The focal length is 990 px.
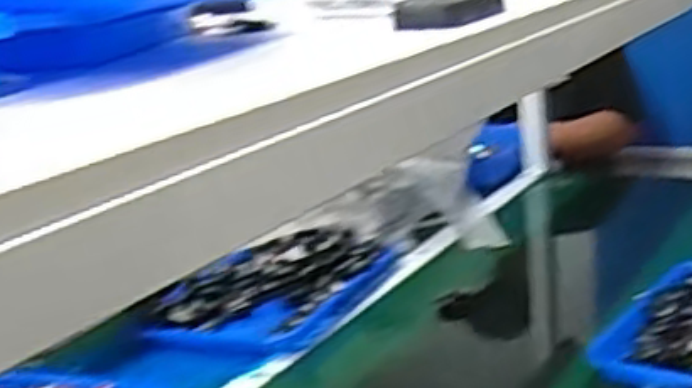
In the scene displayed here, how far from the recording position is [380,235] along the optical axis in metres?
1.432

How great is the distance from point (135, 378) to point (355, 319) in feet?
1.003

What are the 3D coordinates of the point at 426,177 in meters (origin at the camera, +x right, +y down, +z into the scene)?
(0.120, -0.024, 1.467)

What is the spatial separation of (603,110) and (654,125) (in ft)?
0.376

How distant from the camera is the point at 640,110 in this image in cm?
206.8

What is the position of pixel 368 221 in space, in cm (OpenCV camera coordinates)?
(3.4, 4.0, 142.9)

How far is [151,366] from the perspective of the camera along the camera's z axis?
3.680 feet

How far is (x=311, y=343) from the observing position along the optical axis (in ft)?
3.871

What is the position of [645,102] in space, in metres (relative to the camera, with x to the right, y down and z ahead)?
(0.640, -0.198, 2.059)

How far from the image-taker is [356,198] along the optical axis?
1.423 meters

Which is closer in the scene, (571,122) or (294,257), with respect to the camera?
(294,257)

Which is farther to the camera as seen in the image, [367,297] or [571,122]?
[571,122]

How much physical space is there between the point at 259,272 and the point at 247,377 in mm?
262

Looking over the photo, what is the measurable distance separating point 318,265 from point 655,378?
20.83 inches

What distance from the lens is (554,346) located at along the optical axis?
1850mm

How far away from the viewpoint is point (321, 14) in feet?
2.543

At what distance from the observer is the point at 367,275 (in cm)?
133.3

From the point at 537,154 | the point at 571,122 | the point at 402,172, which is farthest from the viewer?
the point at 571,122

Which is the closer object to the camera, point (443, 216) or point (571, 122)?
point (443, 216)

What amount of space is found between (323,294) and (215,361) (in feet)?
0.666

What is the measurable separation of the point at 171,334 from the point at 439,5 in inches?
27.37

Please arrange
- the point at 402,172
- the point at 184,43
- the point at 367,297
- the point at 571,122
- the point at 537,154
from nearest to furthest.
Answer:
the point at 184,43, the point at 367,297, the point at 402,172, the point at 537,154, the point at 571,122

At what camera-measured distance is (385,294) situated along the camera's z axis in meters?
1.358
